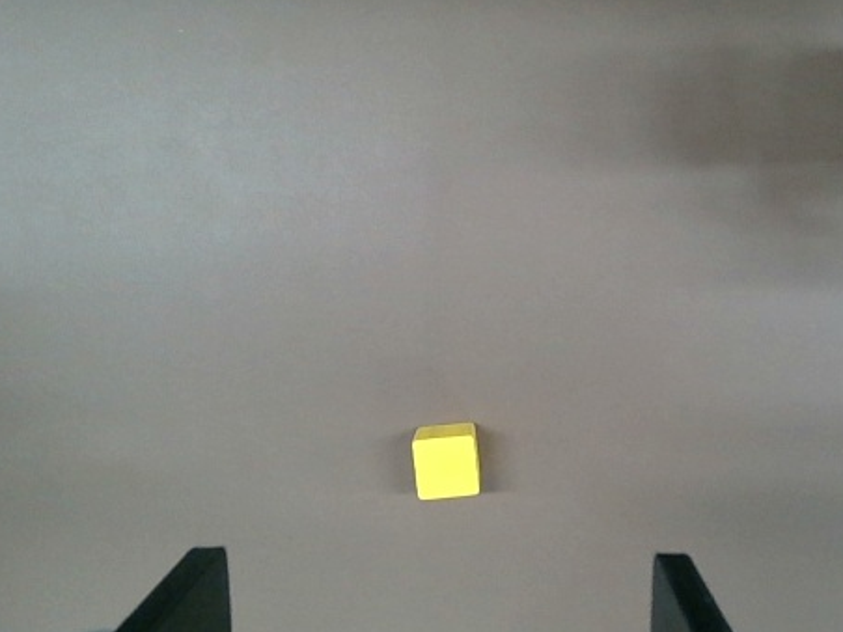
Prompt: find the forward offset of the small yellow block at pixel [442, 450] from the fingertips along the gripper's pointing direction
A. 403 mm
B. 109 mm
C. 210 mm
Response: A

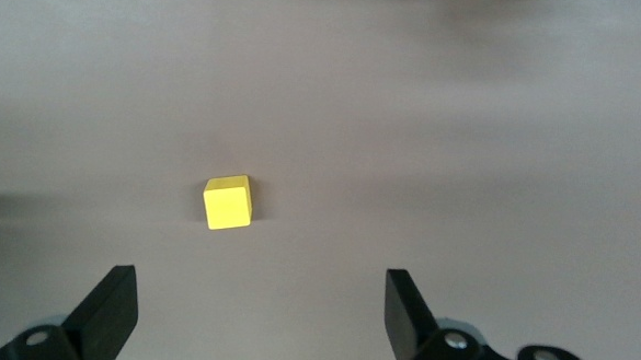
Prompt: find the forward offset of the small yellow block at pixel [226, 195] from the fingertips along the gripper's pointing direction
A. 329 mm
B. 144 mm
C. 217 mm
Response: A

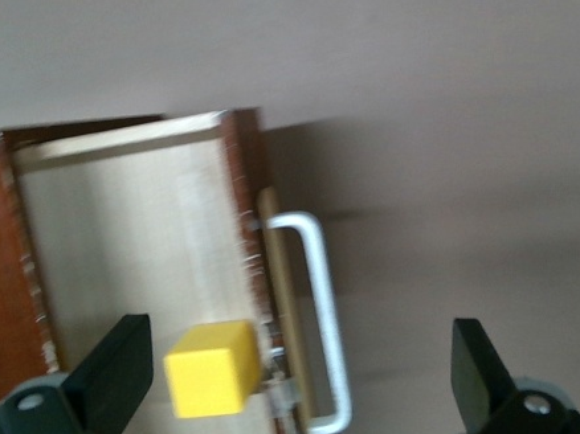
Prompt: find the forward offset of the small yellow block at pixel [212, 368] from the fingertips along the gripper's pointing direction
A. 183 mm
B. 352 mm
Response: A

